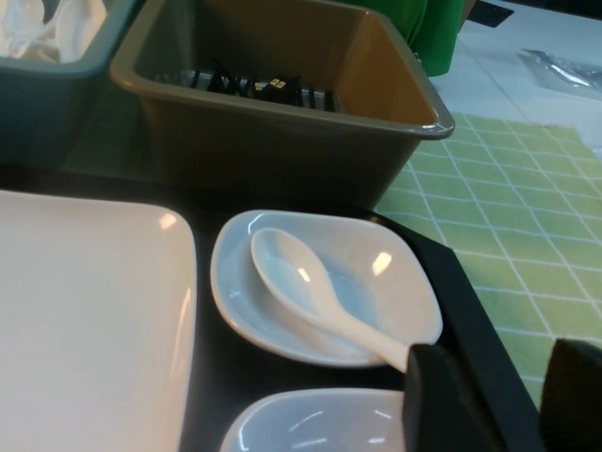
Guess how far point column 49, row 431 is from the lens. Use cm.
Roughly 24.5 centimetres from the viewpoint.

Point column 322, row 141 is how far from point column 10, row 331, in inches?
Best guess: 8.5 inches.

